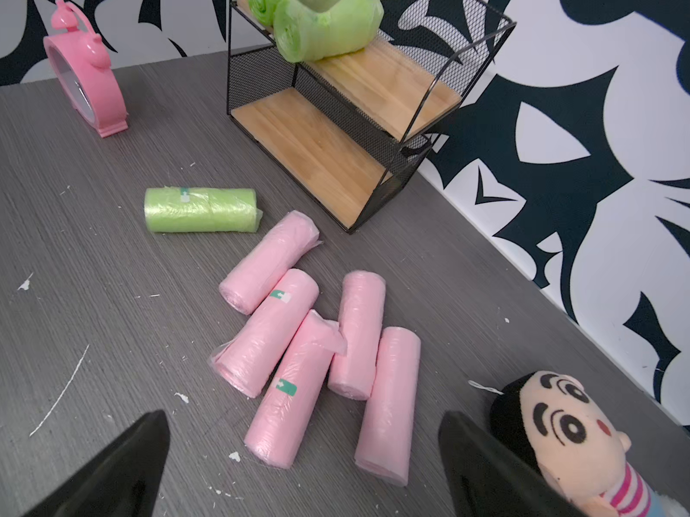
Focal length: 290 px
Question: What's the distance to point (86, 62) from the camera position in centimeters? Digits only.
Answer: 31.7

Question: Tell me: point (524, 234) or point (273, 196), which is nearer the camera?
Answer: point (273, 196)

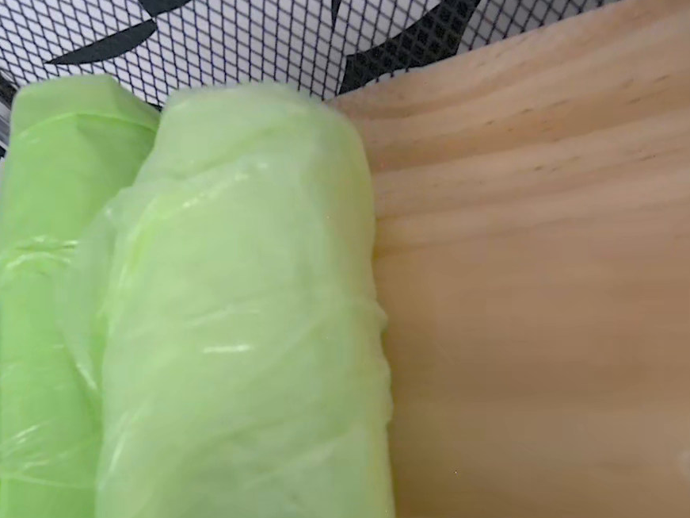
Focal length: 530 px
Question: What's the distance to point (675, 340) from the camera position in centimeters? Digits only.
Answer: 11.1

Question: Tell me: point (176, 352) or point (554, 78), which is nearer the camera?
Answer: point (176, 352)

